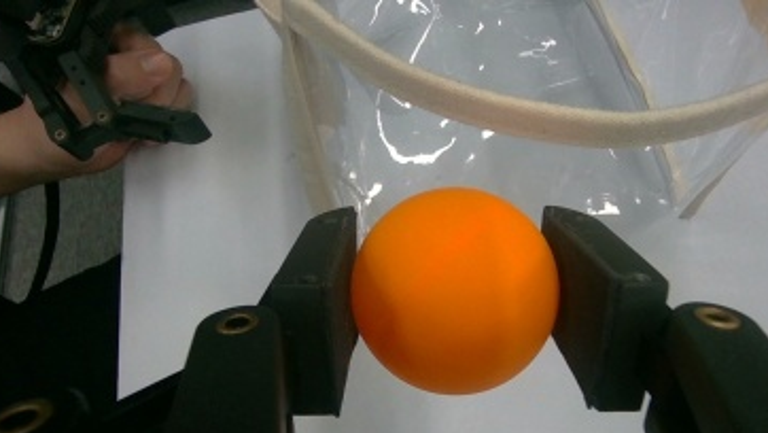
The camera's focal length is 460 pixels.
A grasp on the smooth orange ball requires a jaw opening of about 1.7in.
